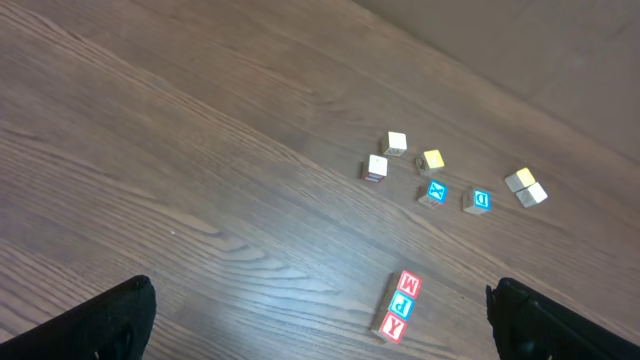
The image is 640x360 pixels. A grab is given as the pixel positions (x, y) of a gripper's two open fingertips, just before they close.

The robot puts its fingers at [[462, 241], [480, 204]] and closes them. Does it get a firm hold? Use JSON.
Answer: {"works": false, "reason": "finger_hits_object"}

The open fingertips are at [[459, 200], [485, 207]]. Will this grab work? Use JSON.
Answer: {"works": true}

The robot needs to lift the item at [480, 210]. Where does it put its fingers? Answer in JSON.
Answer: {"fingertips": [[457, 192], [488, 216]]}

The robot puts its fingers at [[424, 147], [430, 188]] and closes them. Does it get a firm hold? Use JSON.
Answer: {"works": false, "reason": "blocked"}

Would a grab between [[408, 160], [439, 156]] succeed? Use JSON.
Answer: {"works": true}

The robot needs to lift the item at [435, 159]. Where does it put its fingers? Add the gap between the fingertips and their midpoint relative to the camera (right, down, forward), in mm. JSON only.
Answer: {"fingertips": [[408, 169], [445, 165]], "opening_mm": 75, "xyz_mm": [179, -23, 550]}

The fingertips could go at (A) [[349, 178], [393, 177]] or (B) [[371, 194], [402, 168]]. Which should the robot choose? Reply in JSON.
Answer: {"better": "A", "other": "slips"}

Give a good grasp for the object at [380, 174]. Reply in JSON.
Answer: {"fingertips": [[358, 187], [389, 161]]}

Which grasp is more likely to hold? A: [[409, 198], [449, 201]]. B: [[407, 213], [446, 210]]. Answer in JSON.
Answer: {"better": "A", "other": "slips"}

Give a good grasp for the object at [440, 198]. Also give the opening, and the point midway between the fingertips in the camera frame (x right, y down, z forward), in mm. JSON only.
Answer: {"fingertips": [[413, 179], [444, 212]], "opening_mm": 73, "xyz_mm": [176, 25, 530]}

